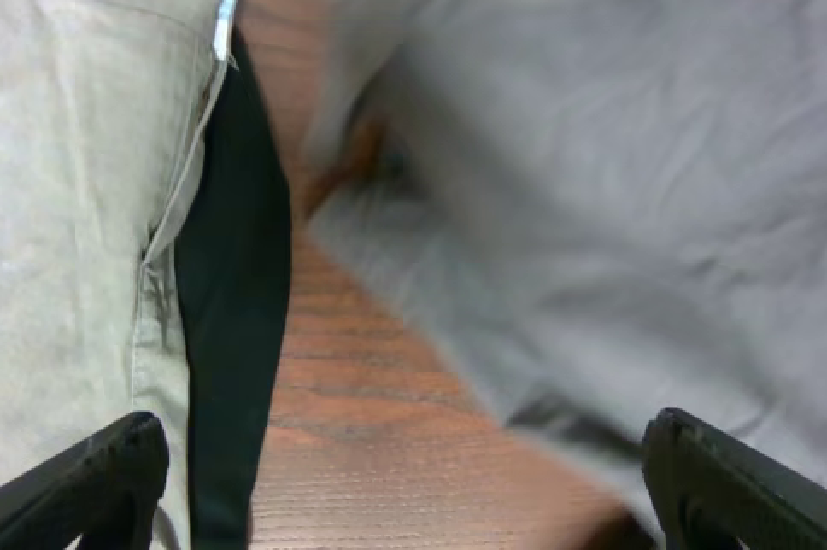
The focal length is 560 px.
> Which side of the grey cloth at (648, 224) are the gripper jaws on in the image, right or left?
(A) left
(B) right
(A) left
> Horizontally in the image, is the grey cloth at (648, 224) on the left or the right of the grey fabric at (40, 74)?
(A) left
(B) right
(B) right
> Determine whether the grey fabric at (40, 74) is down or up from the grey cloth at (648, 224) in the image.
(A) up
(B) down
(A) up
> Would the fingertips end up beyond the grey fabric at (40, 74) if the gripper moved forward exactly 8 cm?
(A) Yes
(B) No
(B) No
